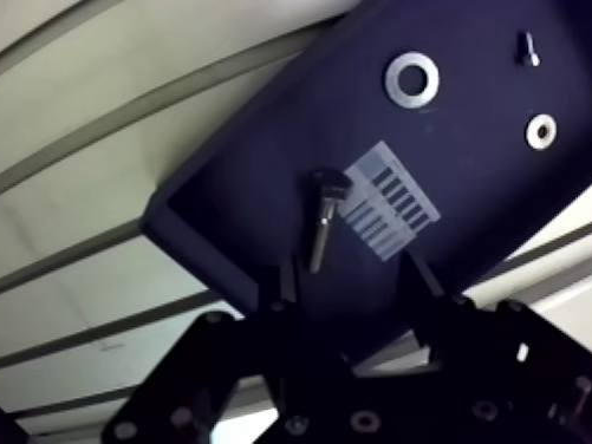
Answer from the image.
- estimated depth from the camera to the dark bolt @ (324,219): 19.3 centimetres
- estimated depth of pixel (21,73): 16.3 centimetres
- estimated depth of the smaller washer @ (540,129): 19.2 centimetres
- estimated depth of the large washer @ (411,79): 17.7 centimetres
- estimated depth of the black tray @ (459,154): 19.5 centimetres
